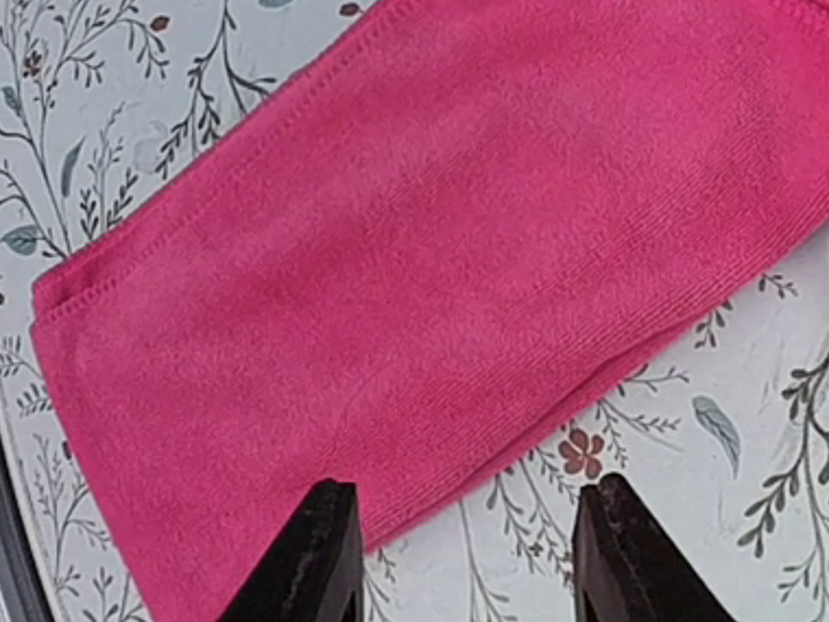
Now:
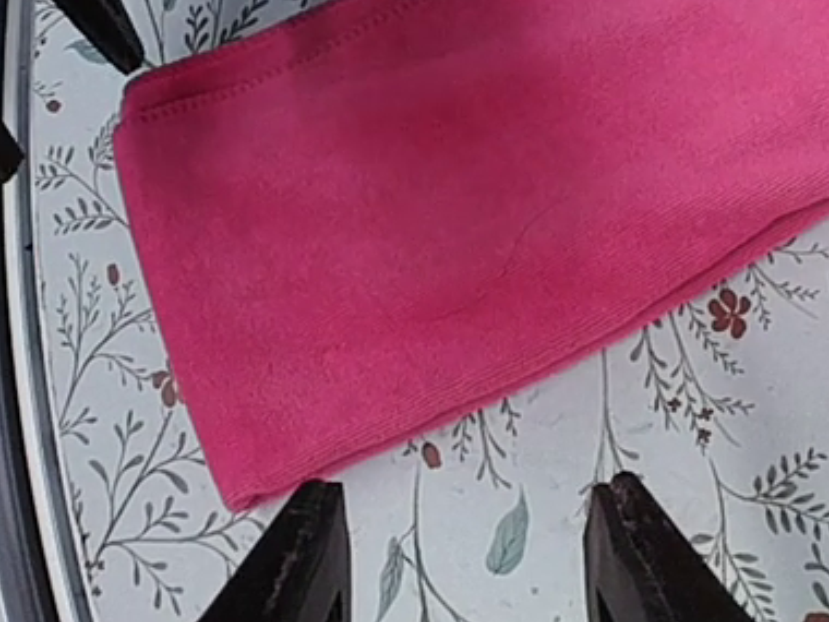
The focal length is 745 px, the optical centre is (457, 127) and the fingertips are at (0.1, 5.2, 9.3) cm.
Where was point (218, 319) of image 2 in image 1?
[132, 495]
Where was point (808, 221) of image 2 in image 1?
[650, 352]
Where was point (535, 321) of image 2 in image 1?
[374, 489]
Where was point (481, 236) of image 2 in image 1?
[316, 411]
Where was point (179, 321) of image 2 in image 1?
[106, 499]
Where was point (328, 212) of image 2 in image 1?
[196, 394]
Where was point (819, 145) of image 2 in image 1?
[645, 271]
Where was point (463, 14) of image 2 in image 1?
[283, 173]
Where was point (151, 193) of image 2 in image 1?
[66, 386]
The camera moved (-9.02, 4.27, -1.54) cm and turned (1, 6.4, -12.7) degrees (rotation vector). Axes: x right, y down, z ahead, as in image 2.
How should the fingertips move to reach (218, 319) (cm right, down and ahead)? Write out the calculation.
Same point in image 1: (132, 495)
Lens distortion: too large to triangulate
Depth: about 22.4 cm
Right of the camera: about -7.6 cm
Down from the camera: about 6.1 cm
Offset = (right, down, depth) - fingertips = (-7.6, 6.1, 22.4) - (0.1, 5.2, 9.3) = (-7.7, 0.9, 13.1) cm
If I closed now, would that point be between the fingertips? no
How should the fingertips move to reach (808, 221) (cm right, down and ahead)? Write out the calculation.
Same point in image 1: (650, 352)
Lens distortion: too large to triangulate
Depth: about 20.7 cm
Right of the camera: about 10.6 cm
Down from the camera: about 2.8 cm
Offset = (right, down, depth) - fingertips = (10.6, 2.8, 20.7) - (0.1, 5.2, 9.3) = (10.5, -2.4, 11.4) cm
If I closed now, would that point be between the fingertips? no
